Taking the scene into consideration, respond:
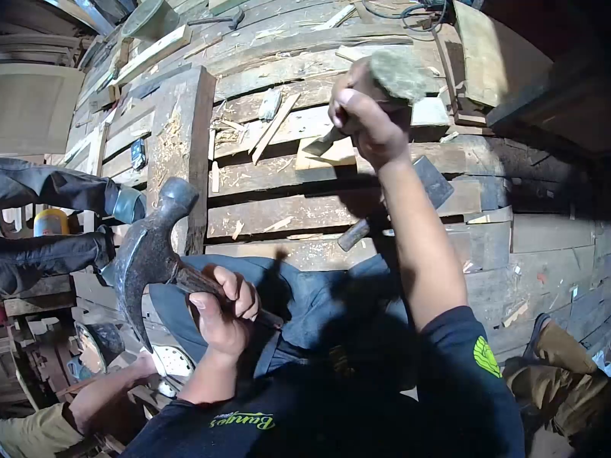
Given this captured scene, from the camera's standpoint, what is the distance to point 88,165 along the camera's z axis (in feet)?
2.122

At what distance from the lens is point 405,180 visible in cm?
23.2

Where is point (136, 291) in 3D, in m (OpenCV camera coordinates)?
(-0.107, 0.040, 0.118)

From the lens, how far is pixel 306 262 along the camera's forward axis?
508 mm

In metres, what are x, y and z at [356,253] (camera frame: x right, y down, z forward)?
(0.107, 0.052, 0.486)

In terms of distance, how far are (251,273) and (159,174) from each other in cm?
32.8

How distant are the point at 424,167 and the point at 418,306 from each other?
0.899ft

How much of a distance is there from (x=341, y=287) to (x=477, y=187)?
37.9 centimetres

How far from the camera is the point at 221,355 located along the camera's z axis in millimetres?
237

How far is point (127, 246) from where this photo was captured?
114mm

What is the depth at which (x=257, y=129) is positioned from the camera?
1.668 ft

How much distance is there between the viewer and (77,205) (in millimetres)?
405

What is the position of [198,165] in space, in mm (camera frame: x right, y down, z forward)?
(-251, -154, 504)

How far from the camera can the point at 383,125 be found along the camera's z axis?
0.172m

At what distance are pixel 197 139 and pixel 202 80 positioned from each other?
158mm

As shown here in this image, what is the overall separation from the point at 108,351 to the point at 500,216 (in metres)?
1.421

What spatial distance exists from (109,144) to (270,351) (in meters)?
0.924

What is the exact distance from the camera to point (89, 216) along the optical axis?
64.8 centimetres
